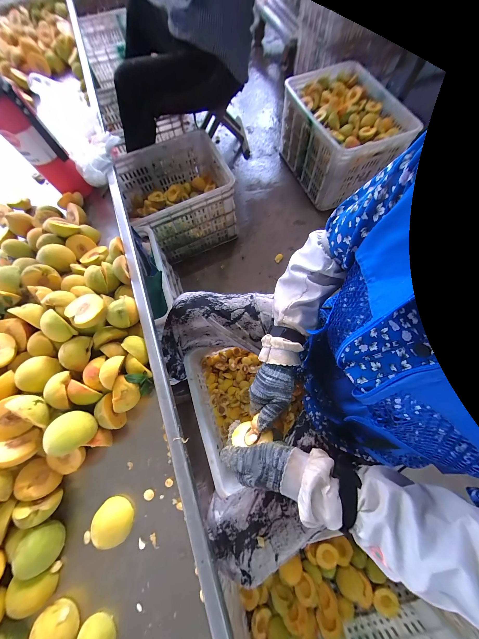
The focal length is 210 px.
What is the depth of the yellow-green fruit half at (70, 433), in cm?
32.0
